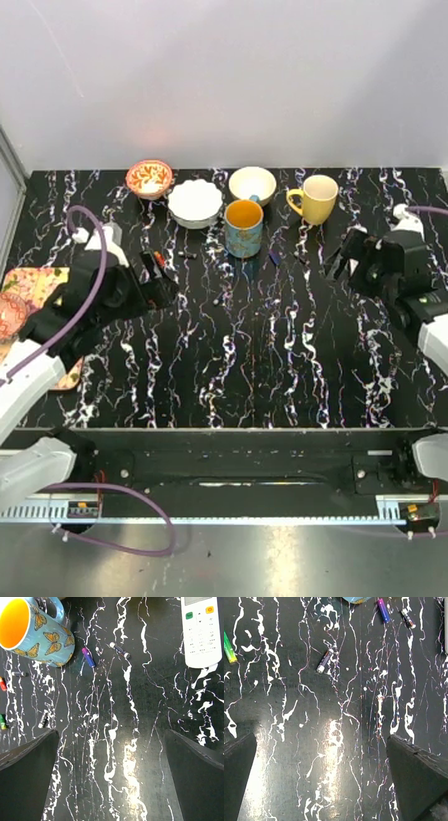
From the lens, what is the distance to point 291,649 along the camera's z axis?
33.6 cm

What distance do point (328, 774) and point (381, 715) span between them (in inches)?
5.74

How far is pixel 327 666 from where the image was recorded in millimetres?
366

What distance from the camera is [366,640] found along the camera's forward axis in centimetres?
41.0

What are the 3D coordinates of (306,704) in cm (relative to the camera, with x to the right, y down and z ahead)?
(-4.6, -0.6, 34.5)

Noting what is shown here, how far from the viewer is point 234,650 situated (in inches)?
11.56

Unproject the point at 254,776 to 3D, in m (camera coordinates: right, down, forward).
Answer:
(-0.111, 0.092, 0.302)

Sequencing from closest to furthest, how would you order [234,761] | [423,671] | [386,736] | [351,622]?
[234,761] → [351,622] → [386,736] → [423,671]

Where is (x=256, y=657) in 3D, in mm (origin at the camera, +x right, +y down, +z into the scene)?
(-110, -72, 309)

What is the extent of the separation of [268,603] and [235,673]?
11.4cm

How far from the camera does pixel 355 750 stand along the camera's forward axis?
0.39 meters

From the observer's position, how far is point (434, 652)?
507mm

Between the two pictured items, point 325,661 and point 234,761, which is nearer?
point 234,761

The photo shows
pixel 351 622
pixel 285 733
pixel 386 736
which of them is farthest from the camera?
pixel 386 736

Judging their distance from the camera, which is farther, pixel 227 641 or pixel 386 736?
pixel 386 736

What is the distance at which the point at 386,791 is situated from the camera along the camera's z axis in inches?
16.68

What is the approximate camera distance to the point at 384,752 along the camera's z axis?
0.42 meters

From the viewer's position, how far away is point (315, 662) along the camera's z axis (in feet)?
1.17

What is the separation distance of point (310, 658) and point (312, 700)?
0.07 m

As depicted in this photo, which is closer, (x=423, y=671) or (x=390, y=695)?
(x=390, y=695)

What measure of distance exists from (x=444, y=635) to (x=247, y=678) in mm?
451

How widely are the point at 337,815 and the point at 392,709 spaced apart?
8.40 inches

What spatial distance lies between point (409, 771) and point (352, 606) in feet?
1.16
